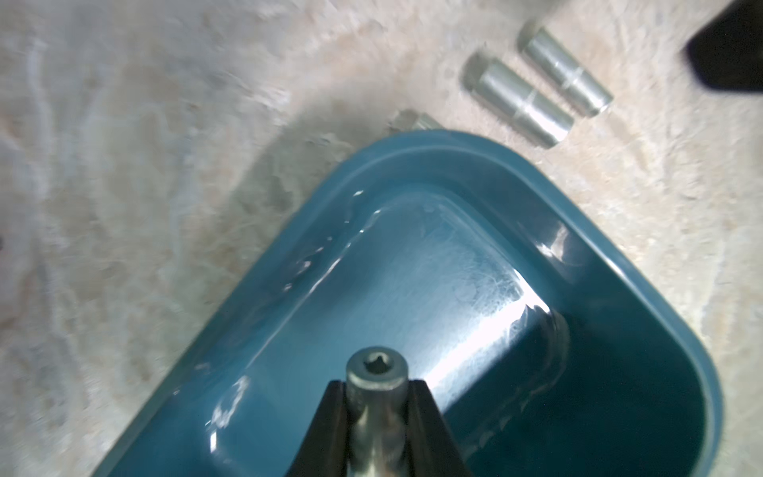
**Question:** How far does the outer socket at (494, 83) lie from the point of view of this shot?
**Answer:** 12.6cm.

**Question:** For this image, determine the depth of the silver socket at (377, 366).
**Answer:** 8.2cm.

